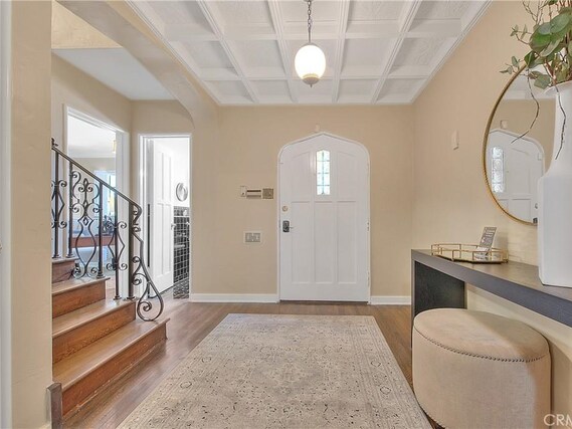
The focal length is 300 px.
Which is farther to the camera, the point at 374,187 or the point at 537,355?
the point at 374,187

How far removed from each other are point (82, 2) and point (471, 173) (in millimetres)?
2876

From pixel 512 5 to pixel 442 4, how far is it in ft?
1.64

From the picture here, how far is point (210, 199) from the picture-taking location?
391 cm

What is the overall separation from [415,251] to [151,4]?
2726 mm

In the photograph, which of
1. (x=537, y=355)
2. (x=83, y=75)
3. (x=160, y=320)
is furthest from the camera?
(x=83, y=75)

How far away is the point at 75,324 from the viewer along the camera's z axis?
203 cm

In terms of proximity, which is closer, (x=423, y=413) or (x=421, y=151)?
(x=423, y=413)

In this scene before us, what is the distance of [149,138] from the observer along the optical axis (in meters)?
4.06

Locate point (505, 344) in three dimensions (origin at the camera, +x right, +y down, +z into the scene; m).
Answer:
(0.97, 0.57, 1.27)

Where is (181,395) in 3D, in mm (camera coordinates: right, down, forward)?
(-623, 1086, 1812)

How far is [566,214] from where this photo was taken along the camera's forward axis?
3.42ft

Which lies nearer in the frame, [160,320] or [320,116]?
[160,320]

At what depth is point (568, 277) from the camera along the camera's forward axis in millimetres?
1043

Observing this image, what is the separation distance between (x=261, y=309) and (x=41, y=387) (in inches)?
89.7

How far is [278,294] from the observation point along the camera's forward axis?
12.6 feet

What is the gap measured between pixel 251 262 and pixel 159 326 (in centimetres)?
151

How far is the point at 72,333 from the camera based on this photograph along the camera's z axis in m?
1.99

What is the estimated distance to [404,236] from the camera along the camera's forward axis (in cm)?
370

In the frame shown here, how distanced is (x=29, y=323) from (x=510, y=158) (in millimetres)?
2652

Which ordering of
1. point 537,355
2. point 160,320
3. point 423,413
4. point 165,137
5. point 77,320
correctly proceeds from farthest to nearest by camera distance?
point 165,137 → point 160,320 → point 77,320 → point 423,413 → point 537,355

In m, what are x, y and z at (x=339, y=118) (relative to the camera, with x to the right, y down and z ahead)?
(0.69, -1.24, 3.80)

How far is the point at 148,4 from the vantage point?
2198mm
